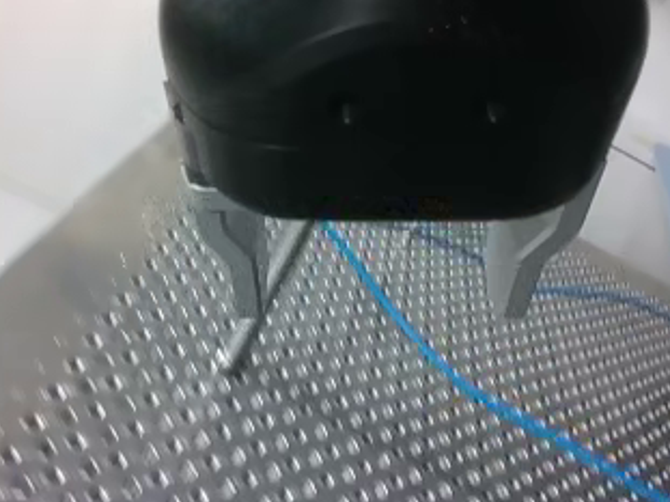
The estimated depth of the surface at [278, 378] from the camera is 38 cm.
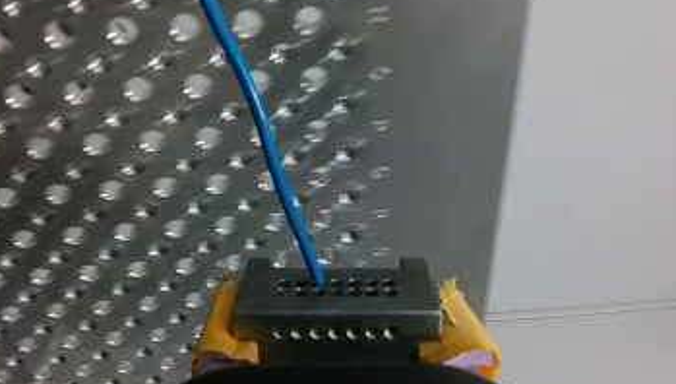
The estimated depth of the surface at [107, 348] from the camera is 27 cm.
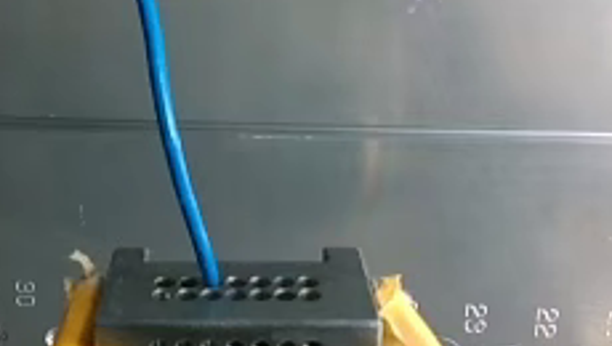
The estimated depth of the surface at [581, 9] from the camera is 22 cm.
